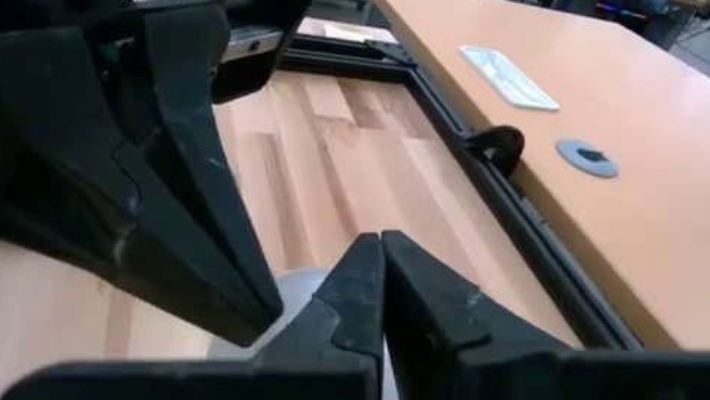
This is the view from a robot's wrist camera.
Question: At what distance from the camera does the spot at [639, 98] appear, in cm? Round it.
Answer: 81 cm

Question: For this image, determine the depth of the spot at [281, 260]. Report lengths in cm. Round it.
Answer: 34 cm

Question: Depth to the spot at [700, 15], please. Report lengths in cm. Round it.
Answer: 263 cm

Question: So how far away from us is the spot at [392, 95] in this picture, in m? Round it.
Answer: 0.59 m

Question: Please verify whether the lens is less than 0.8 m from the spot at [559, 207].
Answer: yes

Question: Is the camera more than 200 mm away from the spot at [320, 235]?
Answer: yes

